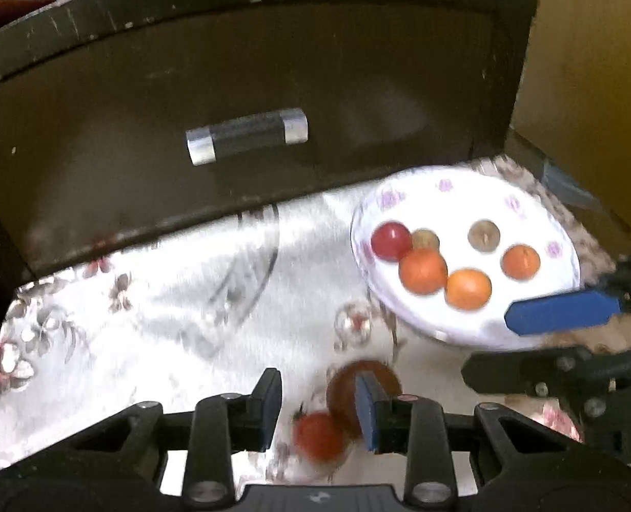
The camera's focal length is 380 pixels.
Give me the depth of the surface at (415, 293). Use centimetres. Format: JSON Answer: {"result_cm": 25.8}
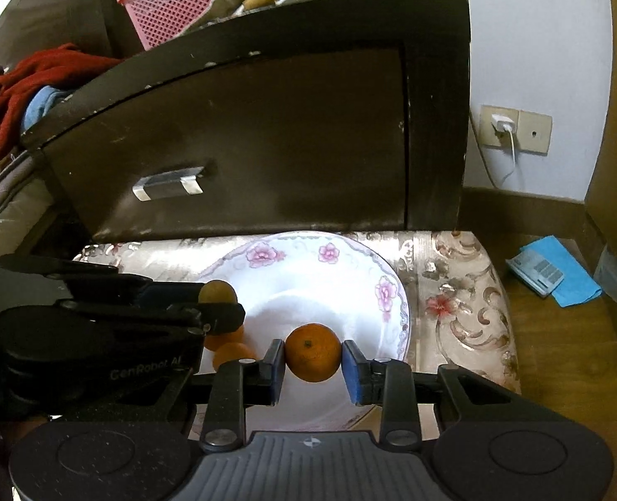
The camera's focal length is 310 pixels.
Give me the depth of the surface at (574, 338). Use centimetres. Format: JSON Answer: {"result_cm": 41.5}
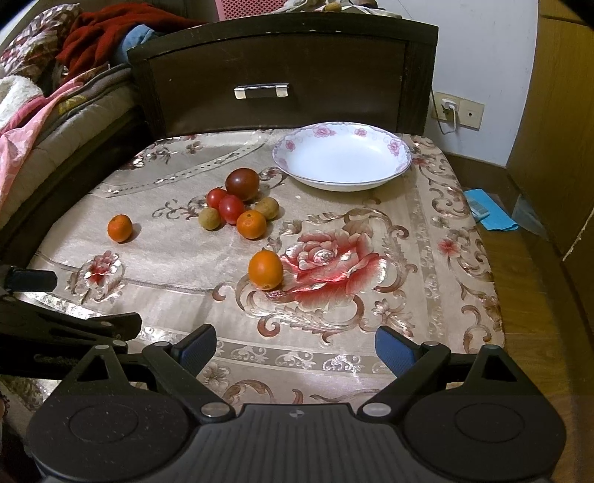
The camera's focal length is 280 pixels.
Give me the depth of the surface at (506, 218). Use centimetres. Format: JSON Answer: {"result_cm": 70.0}
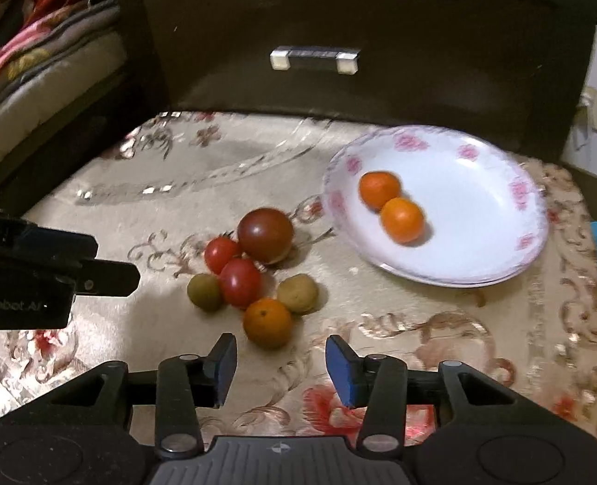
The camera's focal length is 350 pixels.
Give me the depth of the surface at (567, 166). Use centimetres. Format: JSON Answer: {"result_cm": 30.3}
